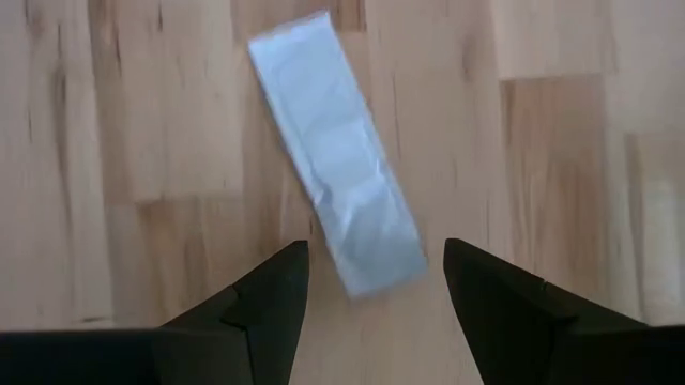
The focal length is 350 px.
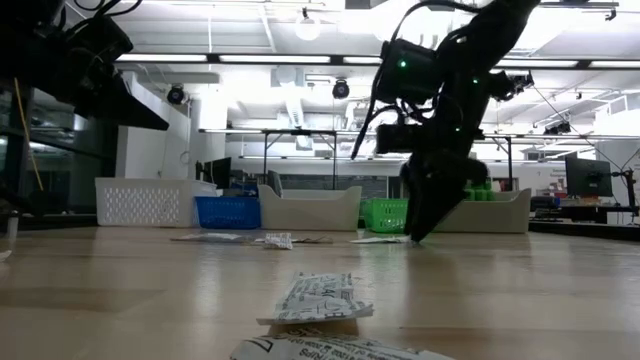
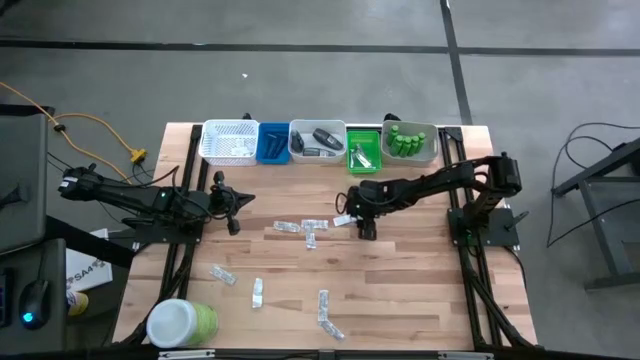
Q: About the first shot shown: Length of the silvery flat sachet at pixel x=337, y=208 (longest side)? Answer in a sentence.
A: At its longest, the silvery flat sachet at pixel x=337, y=208 measures roughly 3.6 inches.
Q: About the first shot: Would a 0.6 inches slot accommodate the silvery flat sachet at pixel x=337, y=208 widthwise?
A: nope
